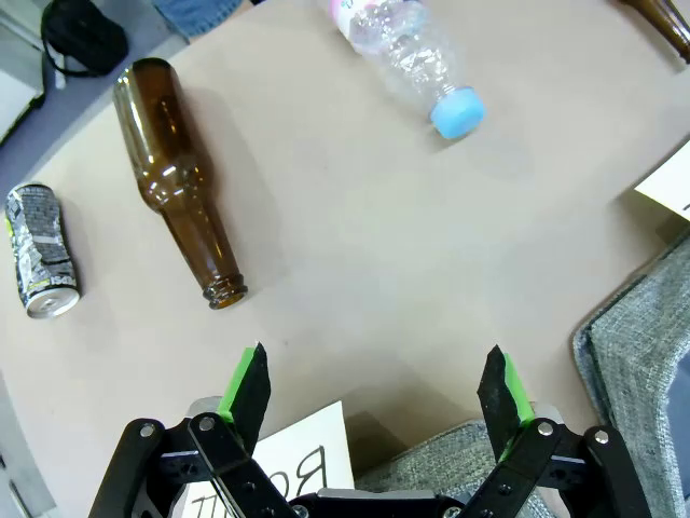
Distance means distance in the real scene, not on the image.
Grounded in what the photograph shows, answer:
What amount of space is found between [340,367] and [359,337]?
0.023 m

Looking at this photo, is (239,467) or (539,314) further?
(539,314)

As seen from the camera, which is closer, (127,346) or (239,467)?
(239,467)

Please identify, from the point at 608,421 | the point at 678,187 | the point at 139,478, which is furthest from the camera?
the point at 608,421

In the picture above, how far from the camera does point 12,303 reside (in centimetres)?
29.6

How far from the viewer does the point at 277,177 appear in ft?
0.845

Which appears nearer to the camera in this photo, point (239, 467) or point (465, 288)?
point (239, 467)

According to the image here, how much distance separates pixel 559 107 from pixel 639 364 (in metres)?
0.181

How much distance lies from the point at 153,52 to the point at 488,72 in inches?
58.34

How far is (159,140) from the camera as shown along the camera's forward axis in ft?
0.725

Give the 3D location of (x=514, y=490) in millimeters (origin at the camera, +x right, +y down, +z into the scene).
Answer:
(37, 49, 69)

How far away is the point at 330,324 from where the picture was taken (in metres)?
0.243

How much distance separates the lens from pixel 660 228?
0.695 ft

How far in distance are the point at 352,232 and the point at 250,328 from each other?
3.60 inches

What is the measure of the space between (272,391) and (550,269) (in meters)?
0.196

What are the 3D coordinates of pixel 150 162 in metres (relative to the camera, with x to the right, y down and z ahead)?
(-0.122, -0.064, 0.220)

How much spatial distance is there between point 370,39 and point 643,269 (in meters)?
0.236

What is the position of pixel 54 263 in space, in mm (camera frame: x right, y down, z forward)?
(-232, -1, 251)

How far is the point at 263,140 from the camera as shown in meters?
0.262

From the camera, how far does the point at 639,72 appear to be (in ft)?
0.725

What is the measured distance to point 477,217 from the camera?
23.5cm

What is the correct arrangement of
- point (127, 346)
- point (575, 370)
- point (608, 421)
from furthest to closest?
point (127, 346) > point (575, 370) > point (608, 421)

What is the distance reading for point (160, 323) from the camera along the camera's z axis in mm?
263
